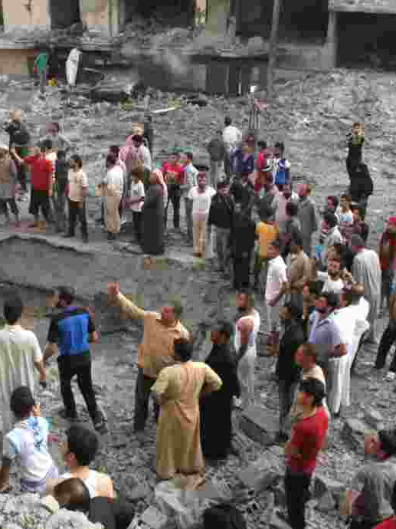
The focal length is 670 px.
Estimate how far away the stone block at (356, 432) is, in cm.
670.7
